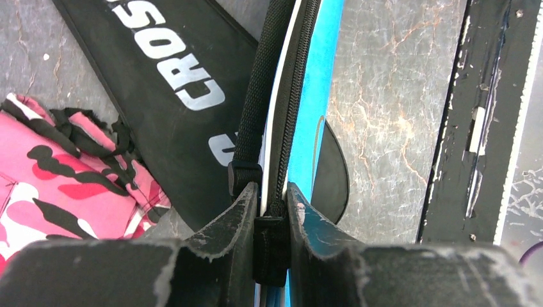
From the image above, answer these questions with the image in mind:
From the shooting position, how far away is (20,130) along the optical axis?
30.9 cm

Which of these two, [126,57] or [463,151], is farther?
[463,151]

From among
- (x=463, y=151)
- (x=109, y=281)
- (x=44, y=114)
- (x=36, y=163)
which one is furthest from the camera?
(x=463, y=151)

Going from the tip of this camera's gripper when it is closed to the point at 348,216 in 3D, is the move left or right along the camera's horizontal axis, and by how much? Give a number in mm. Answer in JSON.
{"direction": "right", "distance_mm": 106}

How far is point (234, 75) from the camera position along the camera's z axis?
0.363 metres

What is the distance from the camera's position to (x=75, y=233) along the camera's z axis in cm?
31.9

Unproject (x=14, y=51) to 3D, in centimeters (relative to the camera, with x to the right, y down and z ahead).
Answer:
(-33.2, -13.1, 35.0)

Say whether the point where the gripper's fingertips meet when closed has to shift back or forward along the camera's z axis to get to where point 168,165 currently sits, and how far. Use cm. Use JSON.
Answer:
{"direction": "forward", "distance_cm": 19.2}

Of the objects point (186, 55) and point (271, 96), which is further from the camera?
point (186, 55)

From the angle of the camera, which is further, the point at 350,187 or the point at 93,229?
the point at 350,187

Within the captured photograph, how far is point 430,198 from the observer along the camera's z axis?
409 millimetres

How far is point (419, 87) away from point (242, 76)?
0.860 ft

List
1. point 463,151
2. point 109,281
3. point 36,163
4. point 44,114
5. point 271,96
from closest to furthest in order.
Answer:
point 109,281 < point 271,96 < point 36,163 < point 44,114 < point 463,151

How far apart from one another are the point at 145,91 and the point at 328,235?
333 mm

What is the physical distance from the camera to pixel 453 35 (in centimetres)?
41.7

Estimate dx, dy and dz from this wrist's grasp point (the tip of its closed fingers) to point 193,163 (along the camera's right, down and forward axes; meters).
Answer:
(-0.101, -0.007, 0.197)

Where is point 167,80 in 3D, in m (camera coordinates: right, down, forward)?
(-0.136, -0.092, 0.346)

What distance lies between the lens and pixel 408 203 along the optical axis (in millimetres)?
406

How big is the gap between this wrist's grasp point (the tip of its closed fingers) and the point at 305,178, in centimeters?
1.9

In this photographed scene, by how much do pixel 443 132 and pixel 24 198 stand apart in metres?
0.549

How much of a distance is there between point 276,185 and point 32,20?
0.428 m

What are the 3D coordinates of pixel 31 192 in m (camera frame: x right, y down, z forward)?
(-0.272, 0.042, 0.306)

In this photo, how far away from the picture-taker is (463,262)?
3.2 cm

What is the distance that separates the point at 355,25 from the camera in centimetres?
40.1

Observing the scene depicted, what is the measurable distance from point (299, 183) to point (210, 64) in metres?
0.267

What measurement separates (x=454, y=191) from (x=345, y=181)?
0.179 m

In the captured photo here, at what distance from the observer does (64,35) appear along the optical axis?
0.357 metres
